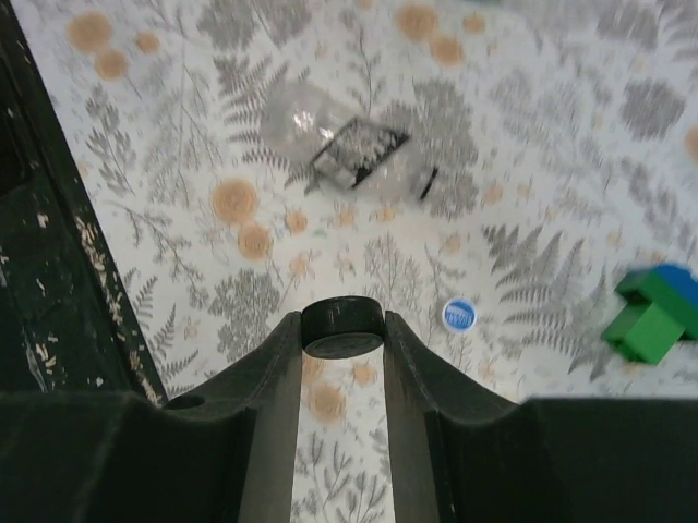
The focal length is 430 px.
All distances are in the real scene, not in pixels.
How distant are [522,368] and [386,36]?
0.321 m

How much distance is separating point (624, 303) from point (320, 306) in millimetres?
330

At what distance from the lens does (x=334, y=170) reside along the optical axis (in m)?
0.334

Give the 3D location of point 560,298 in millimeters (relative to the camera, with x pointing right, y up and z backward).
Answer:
(179, -27, -362)

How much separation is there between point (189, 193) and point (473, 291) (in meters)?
0.259

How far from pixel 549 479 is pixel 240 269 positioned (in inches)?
13.72

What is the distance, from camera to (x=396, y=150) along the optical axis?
32.1 centimetres

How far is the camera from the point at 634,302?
1.151ft

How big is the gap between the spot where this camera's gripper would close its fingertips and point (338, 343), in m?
0.009

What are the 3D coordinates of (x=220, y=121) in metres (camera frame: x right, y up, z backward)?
(-0.115, 0.129, -0.381)

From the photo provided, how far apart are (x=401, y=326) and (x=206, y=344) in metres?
0.268

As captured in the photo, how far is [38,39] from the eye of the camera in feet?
1.283

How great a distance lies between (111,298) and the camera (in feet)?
1.193

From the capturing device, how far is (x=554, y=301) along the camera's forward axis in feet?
1.188

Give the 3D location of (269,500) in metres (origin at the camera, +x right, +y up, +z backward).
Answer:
(-0.014, -0.040, -0.073)

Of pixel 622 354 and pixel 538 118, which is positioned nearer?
pixel 622 354

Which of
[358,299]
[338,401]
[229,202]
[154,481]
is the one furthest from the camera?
[229,202]

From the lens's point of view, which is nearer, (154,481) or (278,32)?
(154,481)

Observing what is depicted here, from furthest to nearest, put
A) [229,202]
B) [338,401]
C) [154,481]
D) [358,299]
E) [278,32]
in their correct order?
[278,32], [229,202], [338,401], [358,299], [154,481]

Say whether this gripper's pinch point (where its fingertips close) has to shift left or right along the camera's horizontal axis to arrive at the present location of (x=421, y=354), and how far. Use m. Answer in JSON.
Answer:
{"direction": "right", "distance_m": 0.018}

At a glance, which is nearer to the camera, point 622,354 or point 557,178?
point 622,354

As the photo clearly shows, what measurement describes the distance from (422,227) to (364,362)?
0.125m

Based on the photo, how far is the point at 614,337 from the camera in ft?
1.110

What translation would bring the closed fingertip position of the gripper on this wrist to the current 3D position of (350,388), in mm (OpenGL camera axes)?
(2, -81, -200)

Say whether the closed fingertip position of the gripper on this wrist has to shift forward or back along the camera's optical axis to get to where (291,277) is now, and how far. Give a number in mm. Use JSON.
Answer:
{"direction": "forward", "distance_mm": 213}

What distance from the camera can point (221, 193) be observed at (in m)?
0.372

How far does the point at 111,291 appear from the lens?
36.4 cm
